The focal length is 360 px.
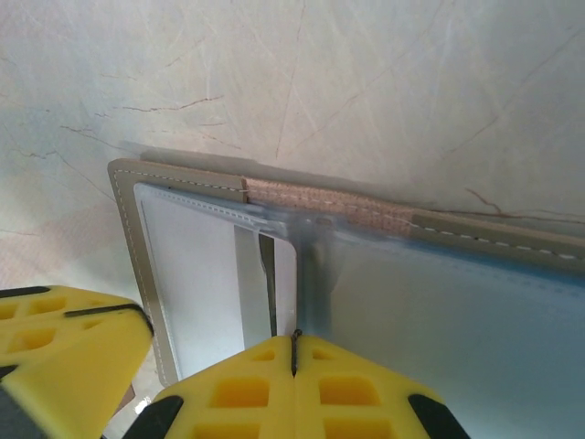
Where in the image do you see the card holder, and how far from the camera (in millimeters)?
(457,312), 77 millimeters

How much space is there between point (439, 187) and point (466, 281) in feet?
0.067

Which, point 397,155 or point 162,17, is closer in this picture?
point 397,155

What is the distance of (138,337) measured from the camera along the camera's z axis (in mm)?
118

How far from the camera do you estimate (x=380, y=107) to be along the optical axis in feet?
0.235

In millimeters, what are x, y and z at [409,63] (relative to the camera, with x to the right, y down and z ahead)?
(22, -29, 66)

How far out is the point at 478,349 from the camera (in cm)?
7.7

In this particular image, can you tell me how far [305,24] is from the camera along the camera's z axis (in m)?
0.074

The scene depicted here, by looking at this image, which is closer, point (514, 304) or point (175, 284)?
point (514, 304)

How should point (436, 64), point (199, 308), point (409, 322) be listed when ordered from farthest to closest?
point (199, 308) > point (409, 322) > point (436, 64)

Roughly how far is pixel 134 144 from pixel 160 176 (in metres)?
0.016

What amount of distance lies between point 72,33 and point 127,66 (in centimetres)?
2.8

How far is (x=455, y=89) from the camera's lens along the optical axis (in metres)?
0.063

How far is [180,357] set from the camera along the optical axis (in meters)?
0.155

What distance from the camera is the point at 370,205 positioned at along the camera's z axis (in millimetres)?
80

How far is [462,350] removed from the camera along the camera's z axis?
0.080m

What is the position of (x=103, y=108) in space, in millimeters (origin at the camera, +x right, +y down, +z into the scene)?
(-63, -39, 122)

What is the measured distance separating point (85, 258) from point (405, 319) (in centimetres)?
15.6
